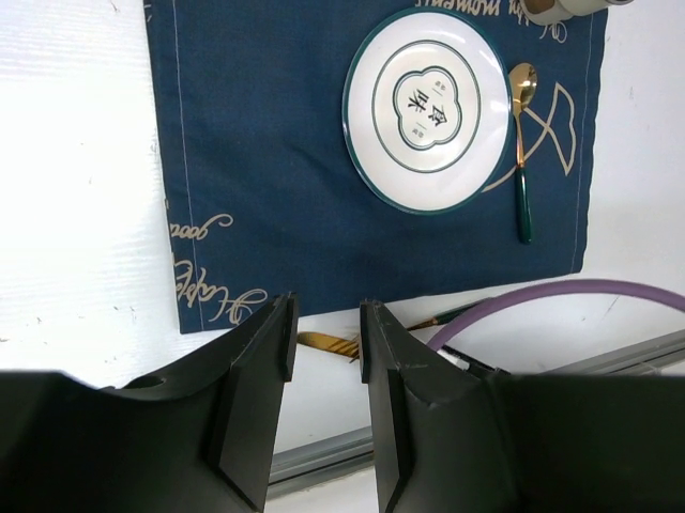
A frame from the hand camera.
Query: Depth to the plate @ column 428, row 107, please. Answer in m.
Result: 0.389 m.
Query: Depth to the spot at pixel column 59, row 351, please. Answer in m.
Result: 0.317 m.
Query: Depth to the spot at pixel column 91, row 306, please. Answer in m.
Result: 0.319 m.
